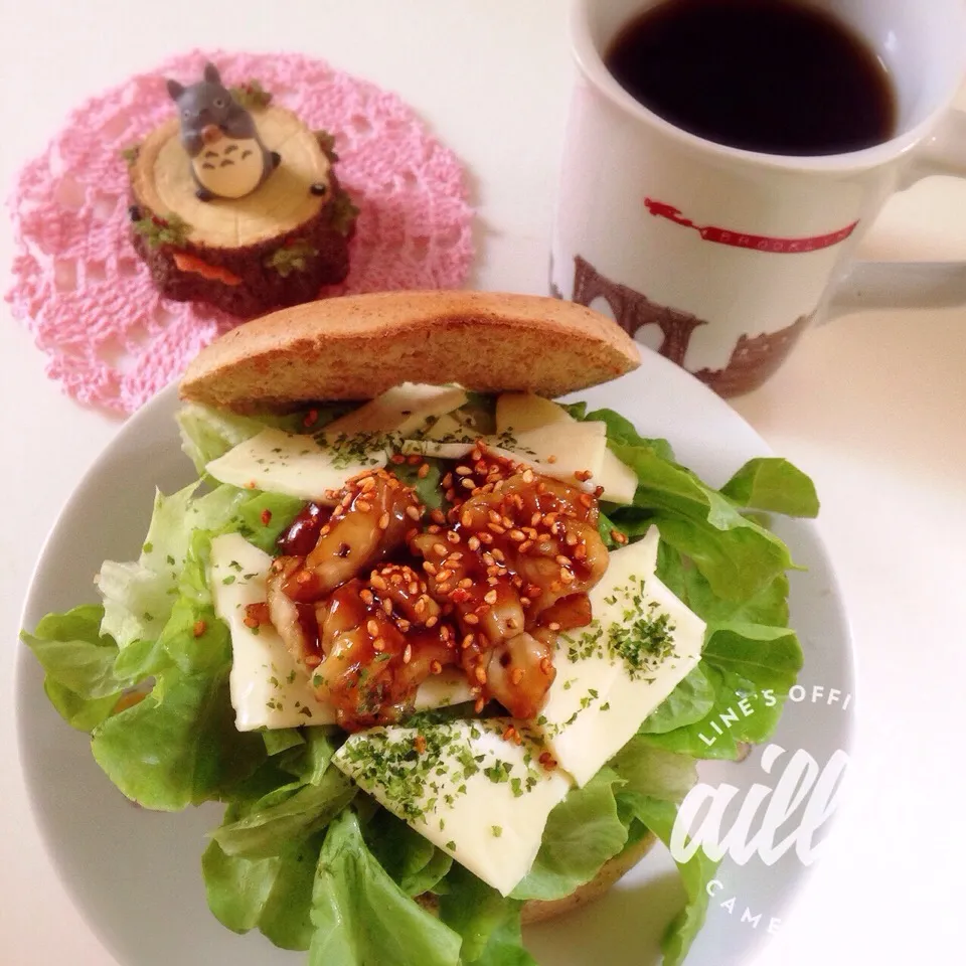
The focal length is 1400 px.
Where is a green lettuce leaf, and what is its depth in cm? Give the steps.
Position in the image: (703, 510)
Endpoints: (583, 416), (790, 567)
Size in the image = sqrt((790 - 583)**2 + (567 - 416)**2) = 256 px
Real size ~ 6.2 cm
Distance = focal length * real size / size in the image = 1400 * 6.2 / 256 = 33.9 cm
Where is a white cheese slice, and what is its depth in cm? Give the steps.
Position in the image: (269, 654)
Endpoints: (208, 582), (446, 706)
Size in the image = sqrt((446 - 208)**2 + (706 - 582)**2) = 268 px
Real size ~ 5.6 cm
Distance = focal length * real size / size in the image = 1400 * 5.6 / 268 = 29.3 cm
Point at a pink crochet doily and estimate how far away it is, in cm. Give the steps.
Position in the image: (116, 285)
Endpoints: (11, 289), (446, 148)
Size in the image = sqrt((446 - 11)**2 + (289 - 148)**2) = 457 px
Real size ~ 13.3 cm
Distance = focal length * real size / size in the image = 1400 * 13.3 / 457 = 40.7 cm
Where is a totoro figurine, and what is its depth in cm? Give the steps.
Position in the image: (220, 139)
Endpoints: (194, 84), (246, 194)
Size in the image = sqrt((246 - 194)**2 + (194 - 84)**2) = 122 px
Real size ~ 3.3 cm
Distance = focal length * real size / size in the image = 1400 * 3.3 / 122 = 37.9 cm
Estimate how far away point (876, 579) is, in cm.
36.8
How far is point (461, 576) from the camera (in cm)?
29.2
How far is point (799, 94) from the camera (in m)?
0.325
